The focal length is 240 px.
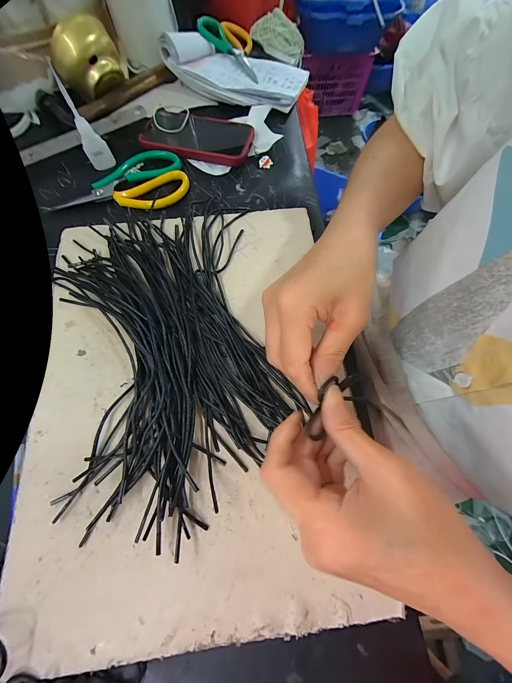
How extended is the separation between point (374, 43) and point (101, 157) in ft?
6.979

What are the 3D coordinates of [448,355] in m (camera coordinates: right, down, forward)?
(0.173, 0.012, 0.219)

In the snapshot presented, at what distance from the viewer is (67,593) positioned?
0.182 meters

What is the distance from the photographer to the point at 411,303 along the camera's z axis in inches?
9.43

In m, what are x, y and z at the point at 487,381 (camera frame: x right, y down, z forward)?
(0.183, 0.031, 0.192)

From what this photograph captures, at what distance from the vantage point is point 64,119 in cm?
36.8

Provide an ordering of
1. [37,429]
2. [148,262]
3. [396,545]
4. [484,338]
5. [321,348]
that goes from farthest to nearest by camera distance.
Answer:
1. [148,262]
2. [37,429]
3. [484,338]
4. [321,348]
5. [396,545]

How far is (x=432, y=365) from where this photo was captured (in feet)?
0.763

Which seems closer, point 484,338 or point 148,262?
point 484,338

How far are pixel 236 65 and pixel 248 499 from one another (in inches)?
26.59

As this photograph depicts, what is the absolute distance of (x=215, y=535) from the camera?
19.3cm

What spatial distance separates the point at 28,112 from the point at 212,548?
647 millimetres

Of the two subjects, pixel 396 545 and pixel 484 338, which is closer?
pixel 396 545

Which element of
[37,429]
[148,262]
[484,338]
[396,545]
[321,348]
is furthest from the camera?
[148,262]

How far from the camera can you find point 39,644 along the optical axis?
0.174m

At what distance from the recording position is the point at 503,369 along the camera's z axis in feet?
0.596

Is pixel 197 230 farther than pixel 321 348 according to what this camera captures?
Yes

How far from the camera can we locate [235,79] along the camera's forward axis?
0.423 meters

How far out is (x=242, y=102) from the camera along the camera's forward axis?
1.319ft

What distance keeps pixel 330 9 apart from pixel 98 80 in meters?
1.564

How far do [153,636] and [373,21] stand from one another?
2334 millimetres

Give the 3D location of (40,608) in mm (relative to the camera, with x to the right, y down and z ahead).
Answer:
(-160, 197, 180)

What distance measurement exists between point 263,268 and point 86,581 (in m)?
0.311
